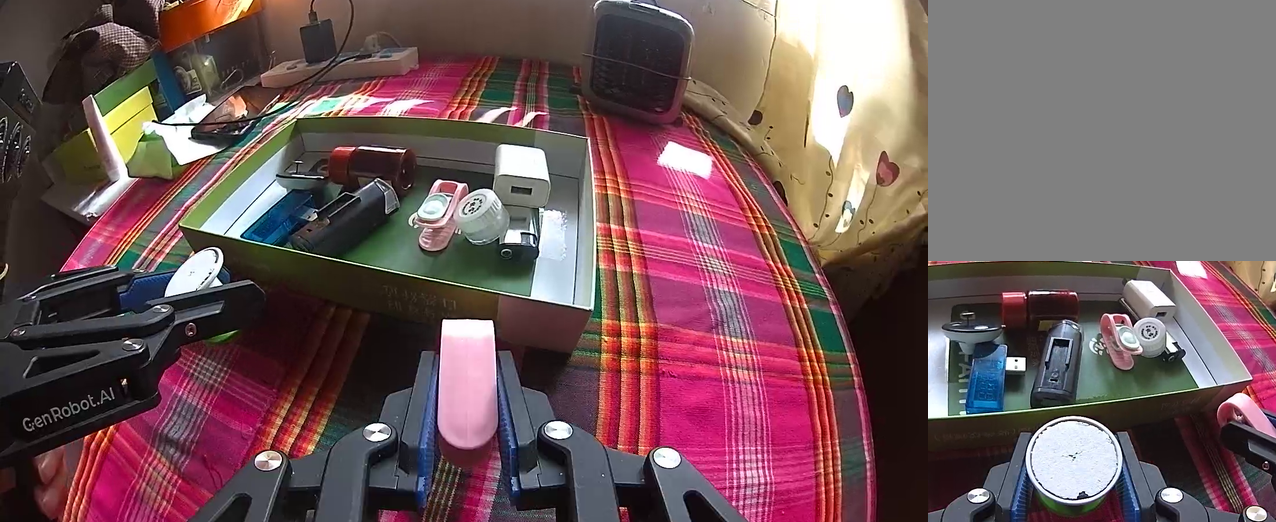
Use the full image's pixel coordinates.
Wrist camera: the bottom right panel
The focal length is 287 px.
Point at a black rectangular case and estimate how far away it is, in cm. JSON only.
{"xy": [1056, 363], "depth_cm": 18.0}
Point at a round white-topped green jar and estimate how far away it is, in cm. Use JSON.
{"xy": [1071, 465], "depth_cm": 9.5}
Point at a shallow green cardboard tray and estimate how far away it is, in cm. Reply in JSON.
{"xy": [998, 437], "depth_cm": 14.9}
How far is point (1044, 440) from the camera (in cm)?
10.1
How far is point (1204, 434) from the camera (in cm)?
19.2
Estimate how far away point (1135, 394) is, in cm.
20.4
